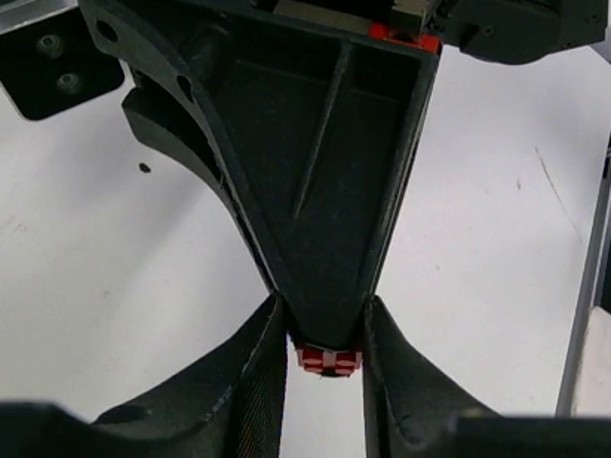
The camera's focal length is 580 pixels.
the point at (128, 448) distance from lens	3.3 centimeters.
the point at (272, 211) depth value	14.6 centimeters.
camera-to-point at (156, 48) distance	15.6 centimeters.
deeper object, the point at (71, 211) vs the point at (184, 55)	The point at (71, 211).
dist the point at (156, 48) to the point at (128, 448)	14.0 centimeters.
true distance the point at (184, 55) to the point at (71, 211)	21.2 centimeters.
